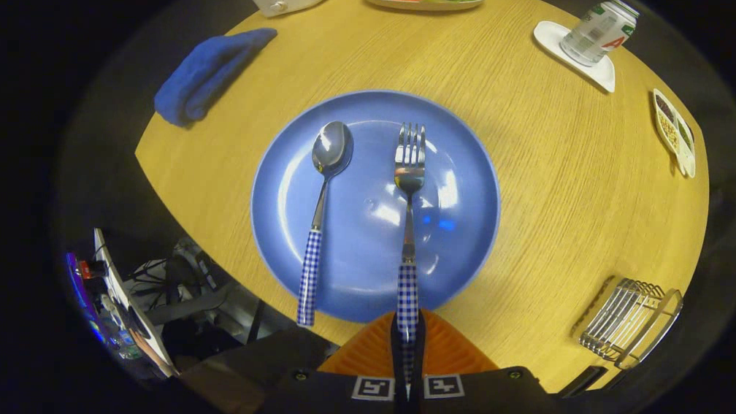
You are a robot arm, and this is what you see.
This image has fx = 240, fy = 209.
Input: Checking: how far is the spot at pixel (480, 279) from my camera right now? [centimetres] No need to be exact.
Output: Approximately 18 centimetres.
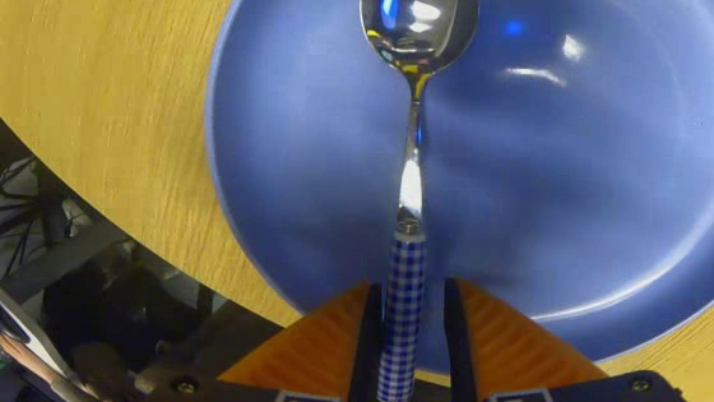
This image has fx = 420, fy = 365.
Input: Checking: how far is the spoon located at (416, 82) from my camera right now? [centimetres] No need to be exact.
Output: Approximately 11 centimetres.
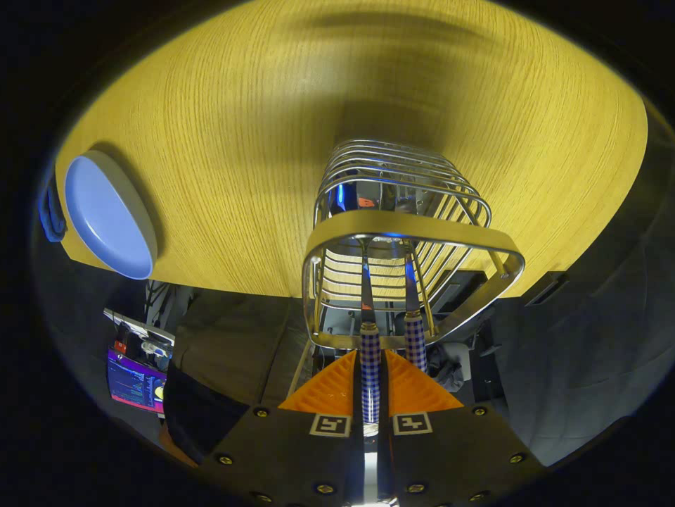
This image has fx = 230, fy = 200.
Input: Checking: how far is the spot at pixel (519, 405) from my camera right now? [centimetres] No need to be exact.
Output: Approximately 46 centimetres.
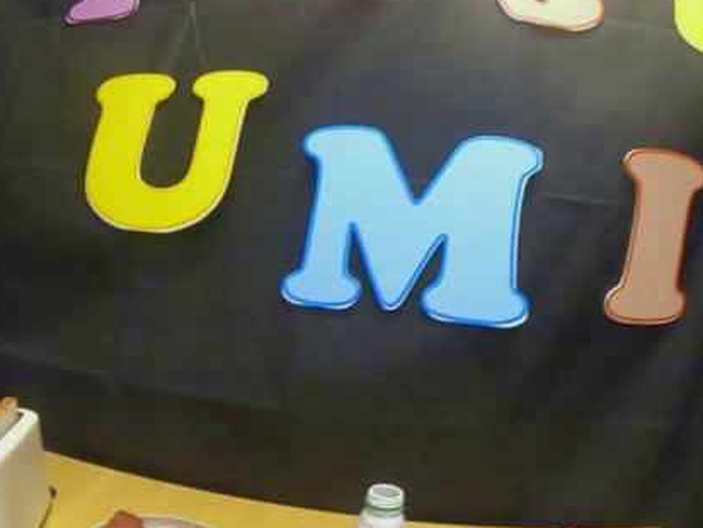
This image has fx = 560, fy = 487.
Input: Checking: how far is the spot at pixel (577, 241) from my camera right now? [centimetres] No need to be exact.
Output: Approximately 69 centimetres.
